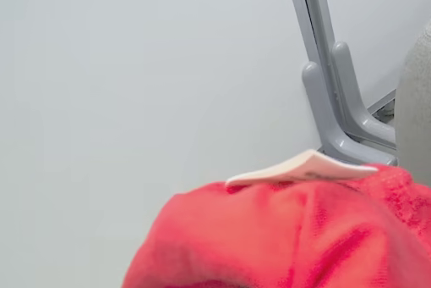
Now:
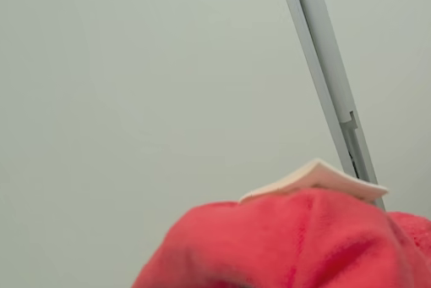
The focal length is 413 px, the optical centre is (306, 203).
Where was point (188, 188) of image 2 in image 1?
out of view
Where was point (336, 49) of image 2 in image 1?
out of view
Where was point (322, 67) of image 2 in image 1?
out of view
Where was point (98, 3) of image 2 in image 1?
out of view
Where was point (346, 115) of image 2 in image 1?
out of view
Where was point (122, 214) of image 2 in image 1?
out of view
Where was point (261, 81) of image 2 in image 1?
out of view
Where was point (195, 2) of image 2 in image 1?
out of view
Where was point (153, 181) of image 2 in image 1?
out of view
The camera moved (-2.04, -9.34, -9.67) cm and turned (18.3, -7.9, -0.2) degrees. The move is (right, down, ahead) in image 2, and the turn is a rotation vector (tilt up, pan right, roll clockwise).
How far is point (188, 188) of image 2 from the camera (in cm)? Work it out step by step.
Match in image 1: out of view, so can't triangulate
Depth by eye ≈ 60.9 cm
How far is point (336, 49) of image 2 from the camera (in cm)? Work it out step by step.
Match in image 1: out of view, so can't triangulate
Depth by eye ≈ 73.9 cm
